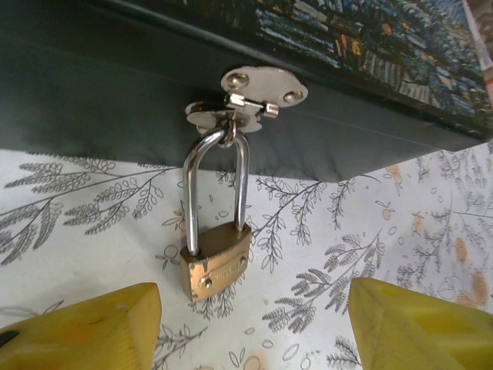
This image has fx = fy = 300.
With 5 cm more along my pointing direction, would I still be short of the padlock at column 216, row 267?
no

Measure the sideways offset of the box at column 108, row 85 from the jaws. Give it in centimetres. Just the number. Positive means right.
-3.6

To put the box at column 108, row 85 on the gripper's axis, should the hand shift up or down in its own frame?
up

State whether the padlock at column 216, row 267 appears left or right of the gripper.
left

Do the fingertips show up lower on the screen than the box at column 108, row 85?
yes

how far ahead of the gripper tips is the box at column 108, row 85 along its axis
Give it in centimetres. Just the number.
0.6

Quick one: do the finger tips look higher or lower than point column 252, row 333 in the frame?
higher

